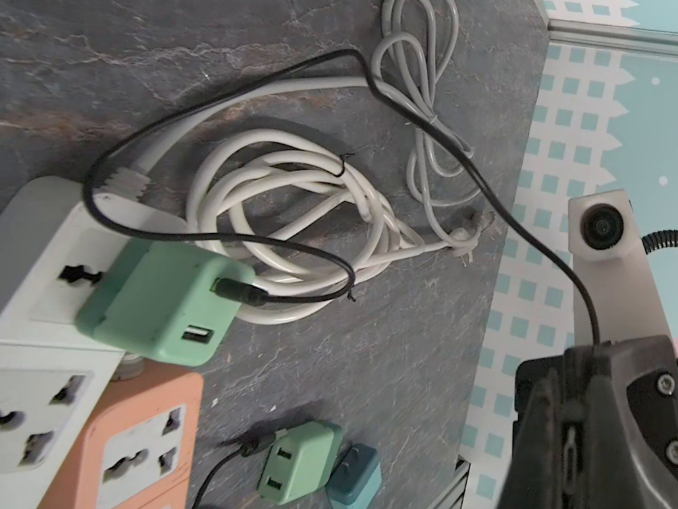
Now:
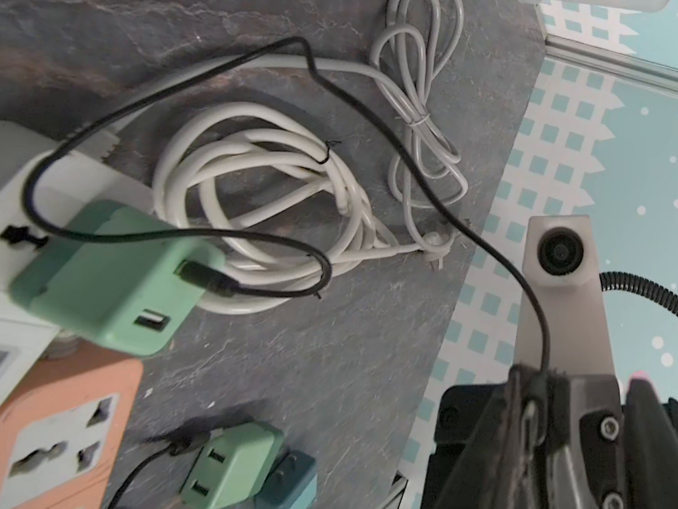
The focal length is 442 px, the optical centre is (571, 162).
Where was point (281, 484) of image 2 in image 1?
[348, 475]
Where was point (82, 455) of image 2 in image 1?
[163, 459]
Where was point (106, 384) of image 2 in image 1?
[173, 396]
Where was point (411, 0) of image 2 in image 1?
[404, 8]
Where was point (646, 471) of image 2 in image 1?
on the gripper
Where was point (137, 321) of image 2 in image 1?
[184, 336]
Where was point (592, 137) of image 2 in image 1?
[606, 115]
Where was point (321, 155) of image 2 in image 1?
[337, 168]
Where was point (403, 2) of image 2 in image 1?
[396, 11]
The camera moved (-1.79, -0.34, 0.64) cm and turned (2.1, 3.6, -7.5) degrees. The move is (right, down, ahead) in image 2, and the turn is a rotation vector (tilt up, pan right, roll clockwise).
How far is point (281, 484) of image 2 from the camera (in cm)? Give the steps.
Same point in image 1: (348, 475)
Lens distortion: small, but non-square pixels can throw off triangulation
Depth by eye ≈ 36.2 cm
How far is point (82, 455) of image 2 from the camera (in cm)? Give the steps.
Same point in image 1: (163, 459)
Lens distortion: small, but non-square pixels can throw off triangulation
Depth by eye ≈ 19.4 cm
